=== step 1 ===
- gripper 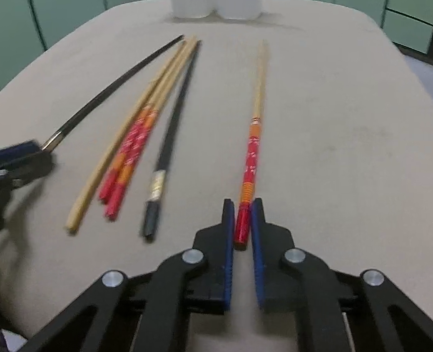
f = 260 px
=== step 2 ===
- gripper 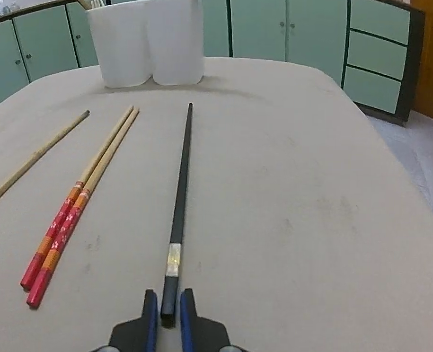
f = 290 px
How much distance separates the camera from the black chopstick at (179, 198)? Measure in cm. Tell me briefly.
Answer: Maybe 17.7 centimeters.
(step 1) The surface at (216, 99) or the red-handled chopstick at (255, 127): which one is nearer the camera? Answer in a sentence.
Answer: The red-handled chopstick at (255, 127) is closer.
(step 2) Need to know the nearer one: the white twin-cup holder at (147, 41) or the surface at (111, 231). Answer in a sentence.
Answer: The surface at (111, 231) is in front.
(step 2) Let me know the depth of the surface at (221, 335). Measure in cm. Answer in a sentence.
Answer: I'd estimate 8.5 centimeters.
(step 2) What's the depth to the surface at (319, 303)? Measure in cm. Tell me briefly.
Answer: Close to 12.2 centimeters.
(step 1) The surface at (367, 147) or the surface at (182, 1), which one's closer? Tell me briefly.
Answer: Looks like the surface at (367, 147).
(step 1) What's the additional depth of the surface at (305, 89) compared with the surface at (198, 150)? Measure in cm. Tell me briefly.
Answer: Approximately 3.3 centimeters.
